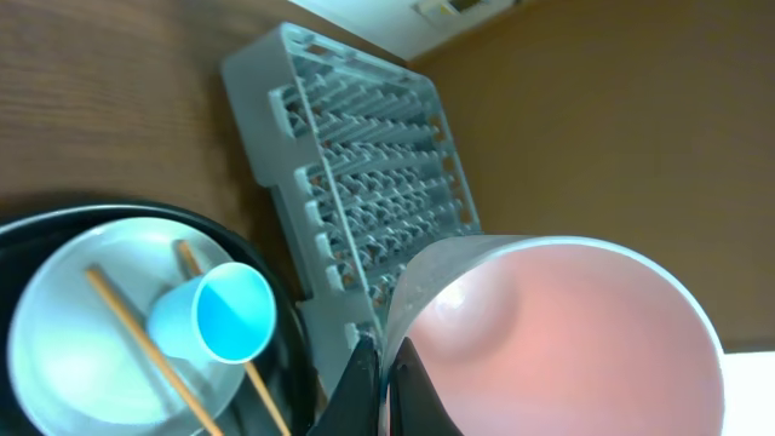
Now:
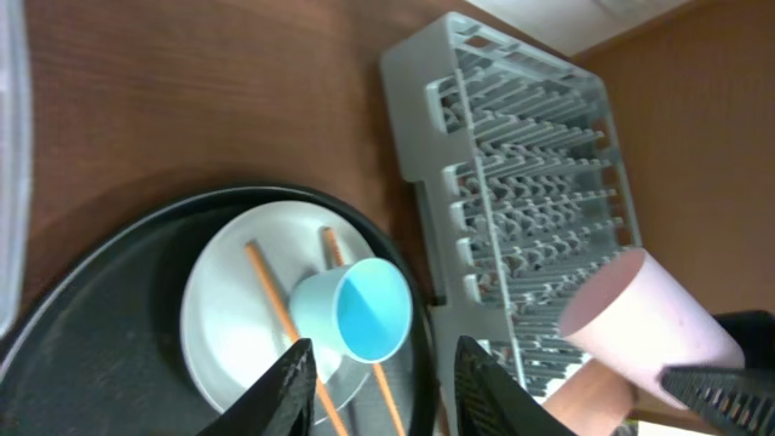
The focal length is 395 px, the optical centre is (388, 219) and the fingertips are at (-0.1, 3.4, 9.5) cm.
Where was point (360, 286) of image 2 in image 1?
[220, 291]
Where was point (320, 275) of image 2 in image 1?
[178, 288]
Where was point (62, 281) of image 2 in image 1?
out of view
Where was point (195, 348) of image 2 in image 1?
[29, 385]
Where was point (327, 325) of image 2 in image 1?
[189, 335]
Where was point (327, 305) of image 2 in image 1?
[186, 316]
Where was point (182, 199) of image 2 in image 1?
out of view
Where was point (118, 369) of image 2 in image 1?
out of view
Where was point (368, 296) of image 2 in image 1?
[230, 299]
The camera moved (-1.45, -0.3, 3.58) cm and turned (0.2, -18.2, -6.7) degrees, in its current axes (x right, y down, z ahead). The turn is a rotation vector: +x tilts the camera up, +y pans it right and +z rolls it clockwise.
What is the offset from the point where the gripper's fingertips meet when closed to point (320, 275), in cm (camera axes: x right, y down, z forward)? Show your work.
Match in image 1: (178, 288)
Lens distortion: small
Without the rotation = (178, 288) rotated by (-0.2, 18.2, 6.7) degrees = (314, 267)
Disparity in y = 267 - 275 = -8 px, too small to triangulate
Depth ≈ 32.4 cm
Right of the camera = (x - centre x) * depth / focal length = (320 - 388) * 32.4 / 395 = -5.6 cm
Down from the camera = (y - centre y) * depth / focal length = (275 - 219) * 32.4 / 395 = 4.6 cm
From the fingertips = (right, down, depth) - fingertips = (-5.6, 4.6, 32.4) - (-0.1, 3.4, 9.5) = (-5.5, 1.2, 22.9) cm
Is that point where the fingertips would close? no
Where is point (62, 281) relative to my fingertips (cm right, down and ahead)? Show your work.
Match in image 1: out of view, so can't triangulate
Depth ≈ 23.5 cm
Right of the camera ≈ -19.7 cm
Down from the camera ≈ 3.8 cm
From the fingertips = (right, down, depth) - fingertips = (-19.7, 3.8, 23.5) - (-0.1, 3.4, 9.5) = (-19.6, 0.4, 14.0) cm
Is that point where the fingertips would close? no
